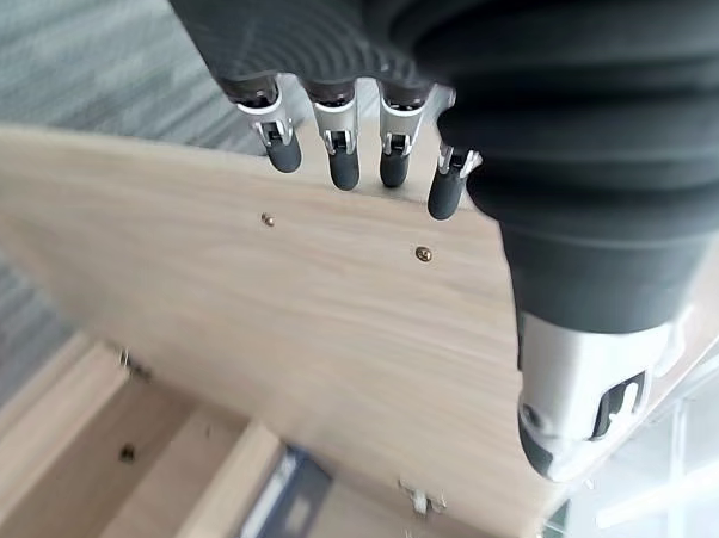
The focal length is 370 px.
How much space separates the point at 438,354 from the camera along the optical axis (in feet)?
0.791

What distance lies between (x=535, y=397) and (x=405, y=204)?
0.112 m

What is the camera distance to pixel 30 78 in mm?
599

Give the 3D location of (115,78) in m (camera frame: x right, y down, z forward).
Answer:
(-0.438, -0.342, 0.707)

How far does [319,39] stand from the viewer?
6.9cm

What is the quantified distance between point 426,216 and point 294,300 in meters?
0.143

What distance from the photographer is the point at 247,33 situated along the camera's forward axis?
7.6 cm

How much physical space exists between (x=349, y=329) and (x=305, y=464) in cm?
44.9

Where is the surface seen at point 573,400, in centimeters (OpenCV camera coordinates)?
(4.1, 2.5, 6.8)

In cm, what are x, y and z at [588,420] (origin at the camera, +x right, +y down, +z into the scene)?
(4.5, 3.0, 7.0)

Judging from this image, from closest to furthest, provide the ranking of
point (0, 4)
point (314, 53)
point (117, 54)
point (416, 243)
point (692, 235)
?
point (692, 235), point (314, 53), point (416, 243), point (0, 4), point (117, 54)

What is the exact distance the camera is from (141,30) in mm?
730

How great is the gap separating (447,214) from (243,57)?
0.101 meters

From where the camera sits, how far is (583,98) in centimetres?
4.5

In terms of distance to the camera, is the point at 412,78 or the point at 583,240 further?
the point at 412,78

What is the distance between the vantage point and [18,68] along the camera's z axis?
58.4 cm

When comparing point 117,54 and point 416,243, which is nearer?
point 416,243

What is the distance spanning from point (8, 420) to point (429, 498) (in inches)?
26.03

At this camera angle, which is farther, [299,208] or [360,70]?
[299,208]

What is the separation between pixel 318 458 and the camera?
23.41 inches

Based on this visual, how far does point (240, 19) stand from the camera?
0.072 meters

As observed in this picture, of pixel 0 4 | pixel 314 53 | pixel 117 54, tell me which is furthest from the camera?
pixel 117 54

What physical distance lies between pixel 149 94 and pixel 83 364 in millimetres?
526
